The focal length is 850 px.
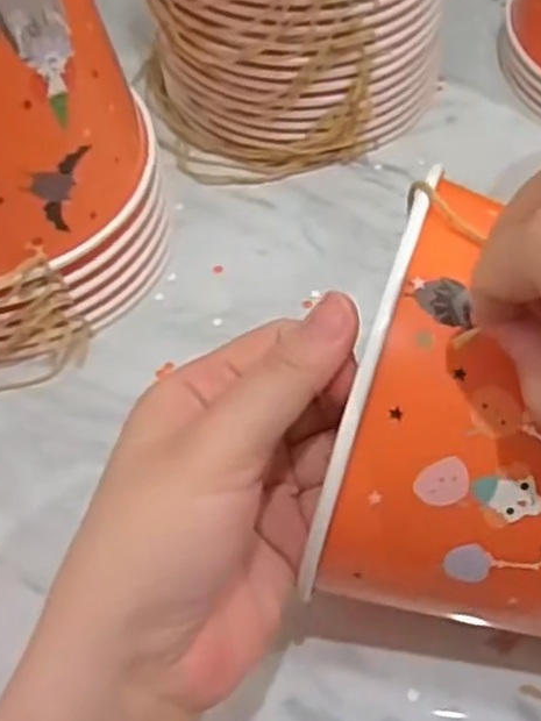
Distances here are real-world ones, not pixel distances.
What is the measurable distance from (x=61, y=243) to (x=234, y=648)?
214mm

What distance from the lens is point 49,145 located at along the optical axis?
36.8 centimetres

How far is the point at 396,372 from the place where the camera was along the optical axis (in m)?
0.239

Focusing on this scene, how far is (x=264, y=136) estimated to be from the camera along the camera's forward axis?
19.02 inches

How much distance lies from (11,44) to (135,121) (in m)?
0.095

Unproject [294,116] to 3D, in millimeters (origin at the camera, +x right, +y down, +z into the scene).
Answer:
(16, -131, 471)

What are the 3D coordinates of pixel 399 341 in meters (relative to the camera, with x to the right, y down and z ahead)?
(0.037, -0.005, 0.241)

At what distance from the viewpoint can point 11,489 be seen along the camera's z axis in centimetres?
40.2

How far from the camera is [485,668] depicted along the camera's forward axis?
12.99 inches

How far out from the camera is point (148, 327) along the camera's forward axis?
44.5 centimetres

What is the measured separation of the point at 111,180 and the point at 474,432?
0.749ft

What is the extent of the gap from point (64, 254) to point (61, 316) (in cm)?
3.4

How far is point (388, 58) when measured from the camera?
1.495 feet

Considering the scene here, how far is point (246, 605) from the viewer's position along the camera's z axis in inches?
10.11

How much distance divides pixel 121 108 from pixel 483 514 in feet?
0.854

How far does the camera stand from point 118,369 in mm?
435

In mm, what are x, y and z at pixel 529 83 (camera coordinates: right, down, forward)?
(157, -166, 501)
